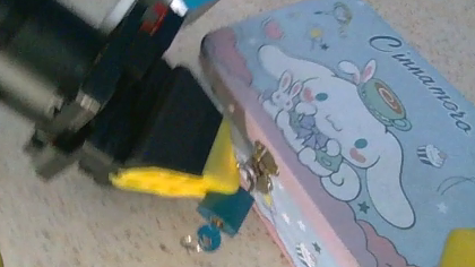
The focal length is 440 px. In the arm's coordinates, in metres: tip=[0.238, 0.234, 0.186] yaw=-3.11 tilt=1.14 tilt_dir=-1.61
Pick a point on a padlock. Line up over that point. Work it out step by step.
Padlock: pixel (229, 207)
Going straight down, the gripper lands: below the image
Error right in the image ~ 0.025 m
Error up in the image ~ 0.064 m
Image right, in the arm's axes = (cos(yaw), sin(yaw)) = (cos(-3.11), sin(-3.11)) = (-1.000, -0.032)
Image up, in the arm's axes = (-sin(yaw), cos(yaw)) = (0.032, -1.000)
Move = error right * image right + error up * image up = 0.025 * (-1.000, -0.032) + 0.064 * (0.032, -1.000) = (-0.023, -0.065) m
Target = tip + move = (0.238, 0.234) + (-0.023, -0.065) = (0.215, 0.169) m
Distance to move = sqrt((-0.023)**2 + (-0.065)**2) = 0.069 m
Lined up before moving (within 0.02 m)? 0.069 >= 0.02, so no
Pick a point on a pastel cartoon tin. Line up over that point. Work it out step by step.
Pastel cartoon tin: pixel (364, 140)
Going straight down, the gripper lands: below the image
Error right in the image ~ 0.097 m
Error up in the image ~ 0.097 m
Image right, in the arm's axes = (cos(yaw), sin(yaw)) = (cos(-3.11), sin(-3.11)) = (-1.000, -0.032)
Image up, in the arm's axes = (-sin(yaw), cos(yaw)) = (0.032, -1.000)
Move = error right * image right + error up * image up = 0.097 * (-1.000, -0.032) + 0.097 * (0.032, -1.000) = (-0.094, -0.100) m
Target = tip + move = (0.238, 0.234) + (-0.094, -0.100) = (0.144, 0.134) m
Distance to move = sqrt((-0.094)**2 + (-0.100)**2) = 0.137 m
Lined up before moving (within 0.02 m)? 0.137 >= 0.02, so no
